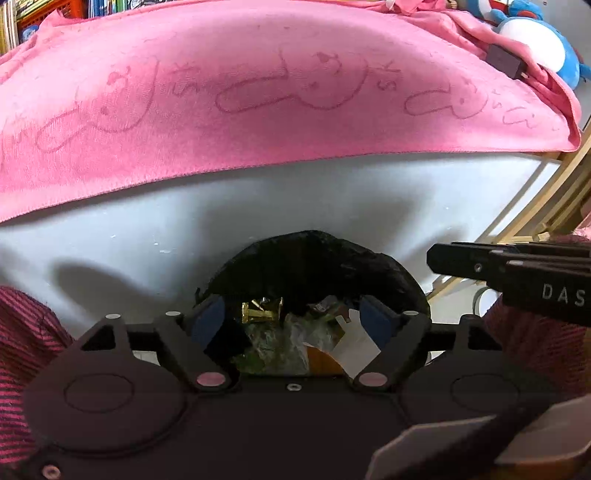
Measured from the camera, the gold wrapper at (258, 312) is 41.4 cm away.
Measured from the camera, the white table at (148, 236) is 32.6 cm away.
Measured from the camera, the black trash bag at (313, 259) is 39.3 cm away.
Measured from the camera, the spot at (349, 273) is 39.2 cm away.
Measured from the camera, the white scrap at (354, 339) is 39.3 cm away.
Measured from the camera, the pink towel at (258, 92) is 17.4 cm away.
